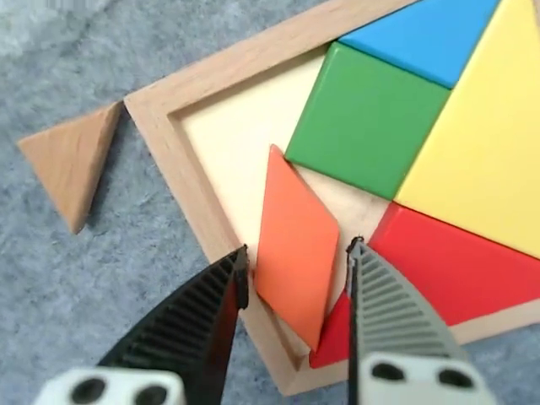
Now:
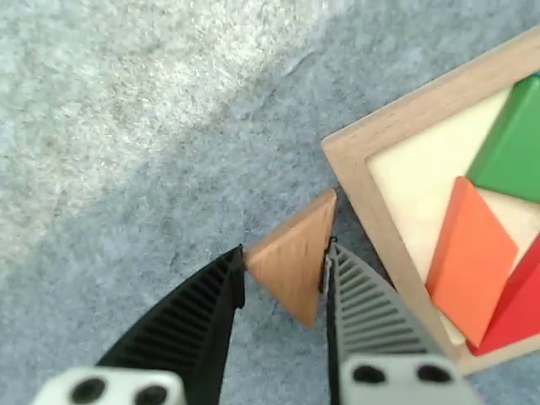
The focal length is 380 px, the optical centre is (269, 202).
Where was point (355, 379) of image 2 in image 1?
on the gripper
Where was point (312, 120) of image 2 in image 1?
[131, 64]
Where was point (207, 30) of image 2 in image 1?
out of view
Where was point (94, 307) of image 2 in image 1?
out of view
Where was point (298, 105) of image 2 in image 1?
[113, 45]
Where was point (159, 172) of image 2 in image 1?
out of view
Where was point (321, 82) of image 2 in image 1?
[137, 24]
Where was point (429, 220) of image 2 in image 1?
[257, 196]
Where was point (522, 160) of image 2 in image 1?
[336, 131]
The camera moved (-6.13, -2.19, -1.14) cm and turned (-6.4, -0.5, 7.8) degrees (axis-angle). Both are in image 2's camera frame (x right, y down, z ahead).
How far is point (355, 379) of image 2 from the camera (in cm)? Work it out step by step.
Match in image 1: it moves with the camera, so can't triangulate
Depth ≈ 7.4 cm
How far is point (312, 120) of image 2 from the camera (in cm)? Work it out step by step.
Match in image 1: (131, 64)
Lens distortion: small
Corrected for the turn = (131, 64) rotated by (6.4, 0.5, -7.8) degrees = (107, 36)
Disparity in x = 107 - 312 = -205 px
Pixels from centre = 107 - 269 = -162 px
Depth = (focal length * move right - pixels from centre * move ahead) / disparity = (380 * (-6.13) - (-162) * (-1.14)) / (-205) = (-2329.4 - 184.68) / (-205) = -2514.08 / (-205) = 12.3 cm
